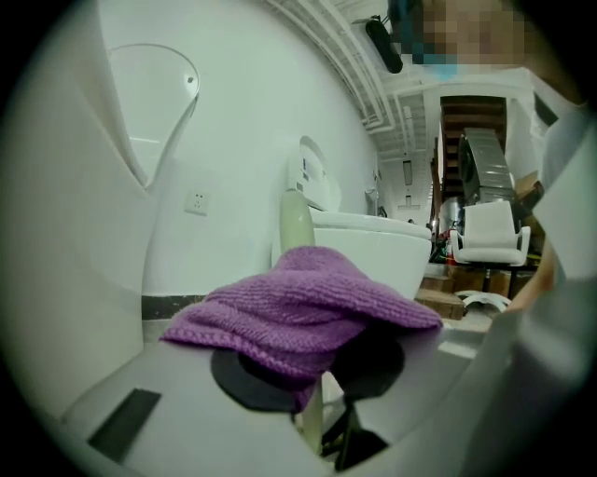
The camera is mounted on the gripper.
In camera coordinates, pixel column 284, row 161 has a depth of 74.9 cm.
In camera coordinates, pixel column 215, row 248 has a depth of 51.6 cm.
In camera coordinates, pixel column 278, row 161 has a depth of 71.5 cm.
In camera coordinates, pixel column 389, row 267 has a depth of 35.7 cm.
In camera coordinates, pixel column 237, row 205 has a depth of 57.2 cm.
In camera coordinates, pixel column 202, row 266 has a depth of 47.8 cm.
